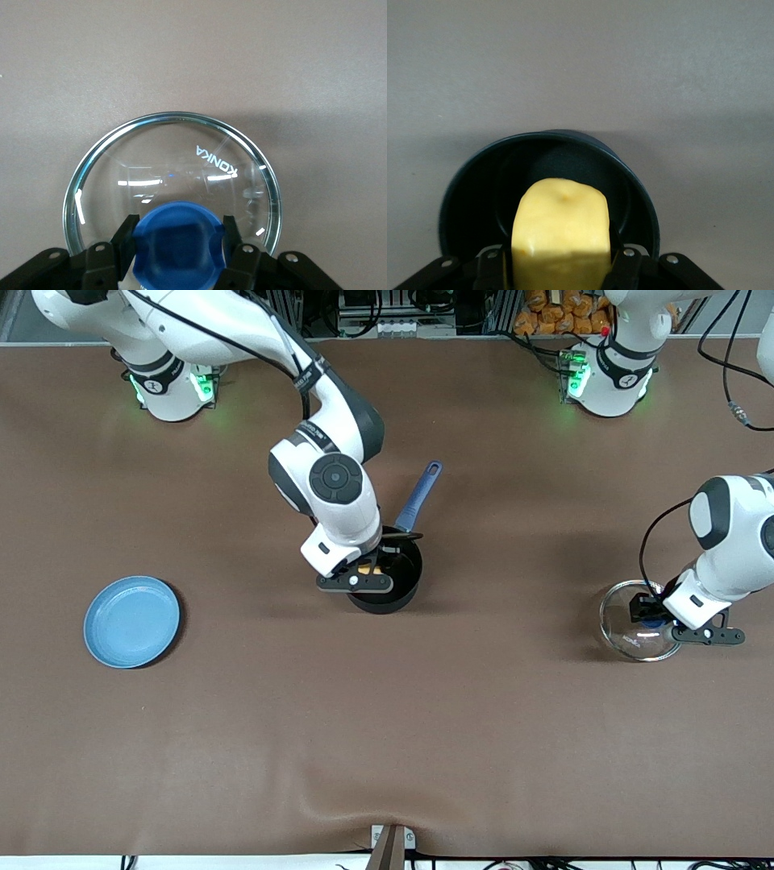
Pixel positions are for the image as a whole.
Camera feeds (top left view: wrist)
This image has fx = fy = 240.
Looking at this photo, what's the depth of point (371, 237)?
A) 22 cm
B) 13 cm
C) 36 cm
A
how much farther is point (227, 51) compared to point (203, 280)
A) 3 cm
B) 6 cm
B
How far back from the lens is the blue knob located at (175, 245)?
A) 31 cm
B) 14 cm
B
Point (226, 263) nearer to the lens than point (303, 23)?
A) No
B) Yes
B
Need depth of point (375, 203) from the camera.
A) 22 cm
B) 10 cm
A
